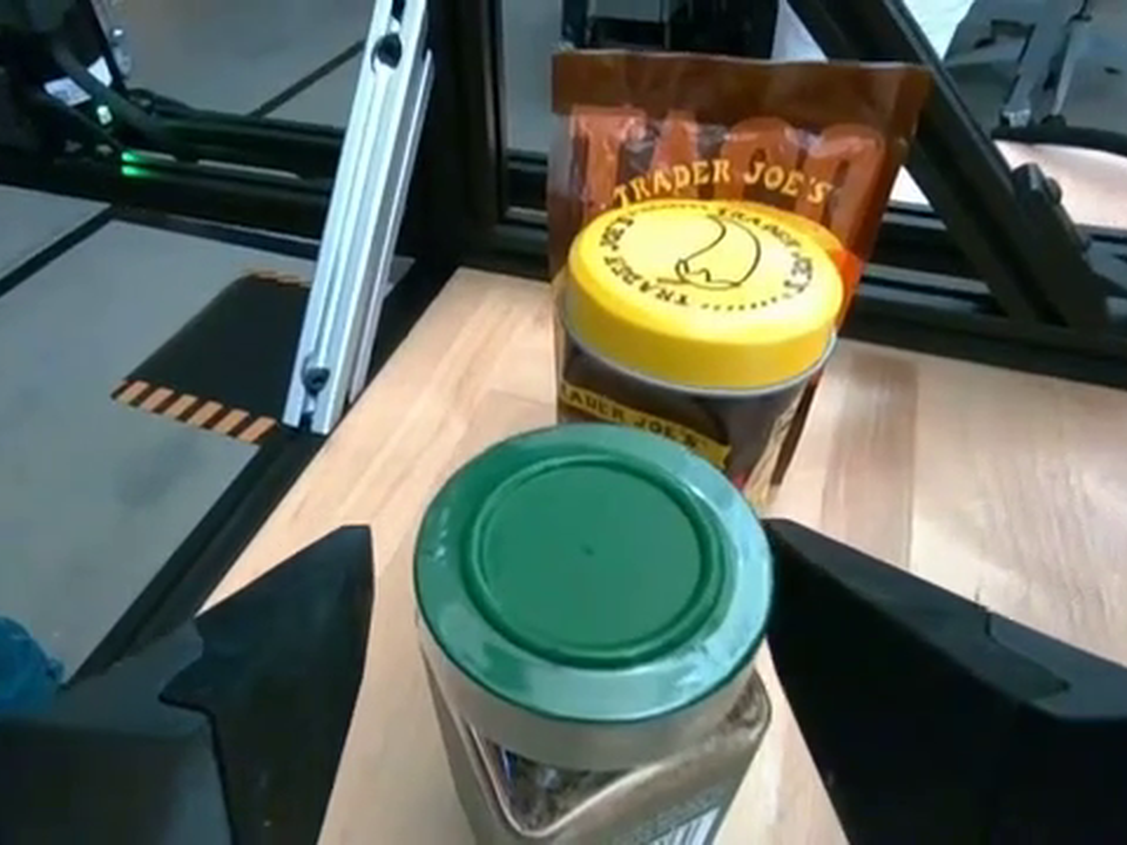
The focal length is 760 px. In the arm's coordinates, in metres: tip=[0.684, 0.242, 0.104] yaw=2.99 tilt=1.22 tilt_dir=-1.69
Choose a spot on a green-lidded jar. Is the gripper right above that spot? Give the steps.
Green-lidded jar: pixel (590, 585)
Spot straight below the gripper: (561, 554)
Error right in the image ≈ 0.002 m
Error up in the image ≈ -0.014 m
Image right, in the arm's axes = (cos(yaw), sin(yaw)) = (cos(2.99), sin(2.99)) = (-0.989, 0.151)
Image up, in the arm's axes = (-sin(yaw), cos(yaw)) = (-0.151, -0.989)
Move = error right × image right + error up × image up = 0.002 × (-0.989, 0.151) + (-0.014) × (-0.151, -0.989) = (0.000, 0.014) m
New position = tip + move = (0.684, 0.242) + (0.000, 0.014) = (0.684, 0.256) m
Distance to move = √(0.000² + 0.014²) = 0.014 m
Lined up (within 0.02 m)? 0.014 < 0.02, so yes
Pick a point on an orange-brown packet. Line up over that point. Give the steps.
Orange-brown packet: pixel (738, 130)
Spot straight below the gripper: (561, 554)
Error right in the image ≈ 0.048 m
Error up in the image ≈ 0.102 m
Image right, in the arm's axes = (cos(yaw), sin(yaw)) = (cos(2.99), sin(2.99)) = (-0.989, 0.151)
Image up, in the arm's axes = (-sin(yaw), cos(yaw)) = (-0.151, -0.989)
Move = error right × image right + error up × image up = 0.048 × (-0.989, 0.151) + 0.102 × (-0.151, -0.989) = (-0.063, -0.094) m
New position = tip + move = (0.684, 0.242) + (-0.063, -0.094) = (0.621, 0.148) m
Distance to move = √((-0.063)² + (-0.094)²) = 0.113 m
Lined up already (within 0.02 m)? 0.113 ≥ 0.02, so no
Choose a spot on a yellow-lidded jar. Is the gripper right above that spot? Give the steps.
Yellow-lidded jar: pixel (700, 296)
Spot straight below the gripper: (561, 554)
Error right in the image ≈ 0.026 m
Error up in the image ≈ 0.037 m
Image right, in the arm's axes = (cos(yaw), sin(yaw)) = (cos(2.99), sin(2.99)) = (-0.989, 0.151)
Image up, in the arm's axes = (-sin(yaw), cos(yaw)) = (-0.151, -0.989)
Move = error right × image right + error up × image up = 0.026 × (-0.989, 0.151) + 0.037 × (-0.151, -0.989) = (-0.031, -0.033) m
New position = tip + move = (0.684, 0.242) + (-0.031, -0.033) = (0.653, 0.209) m
Distance to move = √((-0.031)² + (-0.033)²) = 0.045 m
Lined up (within 0.02 m)? 0.045 ≥ 0.02, so no
